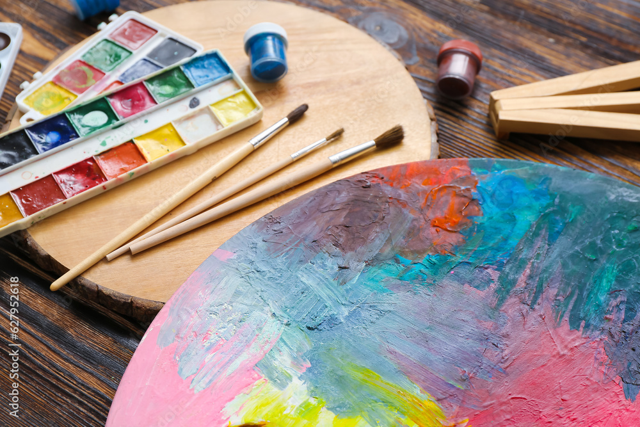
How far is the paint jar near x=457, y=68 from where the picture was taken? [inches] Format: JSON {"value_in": 20.2}
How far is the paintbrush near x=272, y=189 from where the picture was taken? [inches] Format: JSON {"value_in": 17.3}
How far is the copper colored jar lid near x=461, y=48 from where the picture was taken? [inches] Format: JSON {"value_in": 20.3}
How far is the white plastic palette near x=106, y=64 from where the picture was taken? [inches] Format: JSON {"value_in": 19.4}
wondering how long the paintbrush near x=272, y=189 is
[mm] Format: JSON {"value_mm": 181}
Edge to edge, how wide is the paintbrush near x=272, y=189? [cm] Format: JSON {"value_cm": 0.7}
